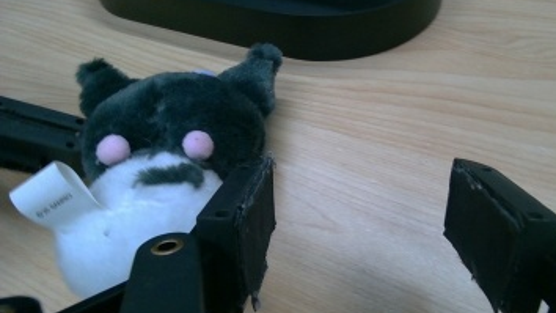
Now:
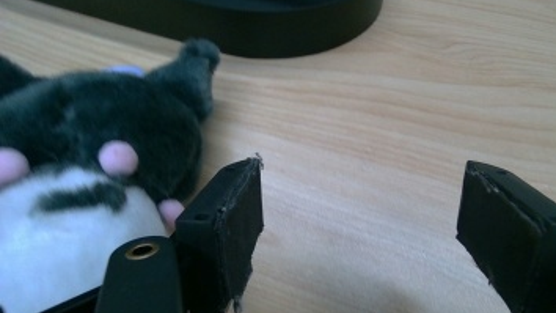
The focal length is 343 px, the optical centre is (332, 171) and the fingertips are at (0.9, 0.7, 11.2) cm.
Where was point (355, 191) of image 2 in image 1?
[414, 184]
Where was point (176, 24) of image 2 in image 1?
[245, 32]
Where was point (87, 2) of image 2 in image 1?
[172, 17]
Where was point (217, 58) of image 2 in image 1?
[280, 60]
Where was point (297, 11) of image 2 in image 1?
[358, 14]
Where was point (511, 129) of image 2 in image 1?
out of view
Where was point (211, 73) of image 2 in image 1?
[274, 73]
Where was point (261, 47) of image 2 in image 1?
[323, 50]
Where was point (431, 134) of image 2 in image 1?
[492, 129]
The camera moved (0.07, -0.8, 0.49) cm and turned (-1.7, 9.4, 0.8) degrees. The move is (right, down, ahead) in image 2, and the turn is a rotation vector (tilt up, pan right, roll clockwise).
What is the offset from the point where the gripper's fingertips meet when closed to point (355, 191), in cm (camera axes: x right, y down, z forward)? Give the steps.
Same point in image 1: (414, 184)
Lens distortion: small
With the camera's turn undone = (414, 184) rotated by (1.7, -9.4, -0.8) degrees = (356, 173)
Disparity in y = 173 - 191 = -18 px
Pixels from centre = 173 - 171 = 2 px
Depth = (focal length * move down - pixels from centre * move ahead) / disparity = (343 * (-0.8) - 2 * 0.49) / (-18) = (-274.4 - 0.98) / (-18) = -275.38 / (-18) = 15.3 cm
Right of the camera = (x - centre x) * depth / focal length = (355 - 332) * 15.3 / 343 = 1.0 cm
Down from the camera = (y - centre y) * depth / focal length = (191 - 171) * 15.3 / 343 = 0.9 cm
From the fingertips = (right, down, depth) - fingertips = (1.0, 0.9, 15.3) - (0.9, 0.7, 11.2) = (0.1, 0.2, 4.1) cm
Would the fingertips close on that exact spot? no
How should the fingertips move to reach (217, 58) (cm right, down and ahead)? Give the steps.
Same point in image 1: (280, 60)
Lens distortion: small
With the camera's turn undone = (280, 60) rotated by (1.7, -9.4, -0.8) degrees = (218, 45)
Disparity in y = 45 - 58 = -13 px
Pixels from centre = 45 - 171 = -126 px
Depth = (focal length * move down - pixels from centre * move ahead) / disparity = (343 * (-0.8) - (-126) * 0.49) / (-13) = (-274.4 - (-61.74)) / (-13) = -212.66 / (-13) = 16.4 cm
Right of the camera = (x - centre x) * depth / focal length = (217 - 332) * 16.4 / 343 = -5.5 cm
Down from the camera = (y - centre y) * depth / focal length = (58 - 171) * 16.4 / 343 = -5.4 cm
From the fingertips = (right, down, depth) - fingertips = (-5.5, -5.4, 16.4) - (0.9, 0.7, 11.2) = (-6.4, -6.1, 5.2) cm
Would the fingertips close on that exact spot? no
